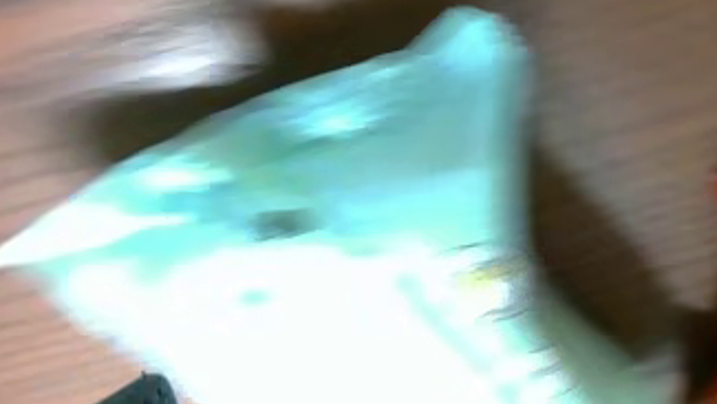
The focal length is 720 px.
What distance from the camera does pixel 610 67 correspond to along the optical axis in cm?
11.6

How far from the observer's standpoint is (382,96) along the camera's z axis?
97 millimetres

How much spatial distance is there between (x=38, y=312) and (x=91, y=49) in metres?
0.060

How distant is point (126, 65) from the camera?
0.120 metres

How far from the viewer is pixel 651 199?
0.432 ft

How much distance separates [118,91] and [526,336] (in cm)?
7.6

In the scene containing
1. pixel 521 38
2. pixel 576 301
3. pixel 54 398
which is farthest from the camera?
pixel 54 398

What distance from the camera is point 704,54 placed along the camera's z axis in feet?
0.371

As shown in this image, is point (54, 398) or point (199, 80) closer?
point (199, 80)

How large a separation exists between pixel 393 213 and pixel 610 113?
50 mm

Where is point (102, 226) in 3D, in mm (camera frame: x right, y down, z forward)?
(-36, 3, 112)

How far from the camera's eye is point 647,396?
0.130 m

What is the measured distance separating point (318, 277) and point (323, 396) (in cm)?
3.4

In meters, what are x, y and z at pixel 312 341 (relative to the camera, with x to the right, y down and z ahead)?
(-0.007, 0.022, 0.116)

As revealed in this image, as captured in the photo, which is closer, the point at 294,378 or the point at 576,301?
the point at 294,378

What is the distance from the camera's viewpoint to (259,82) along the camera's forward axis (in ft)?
0.397

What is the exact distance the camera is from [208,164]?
10.3 cm

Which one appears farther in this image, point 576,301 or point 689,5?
point 576,301

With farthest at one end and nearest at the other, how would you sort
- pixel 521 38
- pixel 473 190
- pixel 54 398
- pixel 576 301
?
pixel 54 398
pixel 576 301
pixel 521 38
pixel 473 190

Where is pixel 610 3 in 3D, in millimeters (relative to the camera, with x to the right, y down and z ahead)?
(40, -32, 109)

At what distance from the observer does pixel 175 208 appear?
0.350 ft

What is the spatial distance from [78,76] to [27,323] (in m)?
0.059

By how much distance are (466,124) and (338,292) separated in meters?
0.032
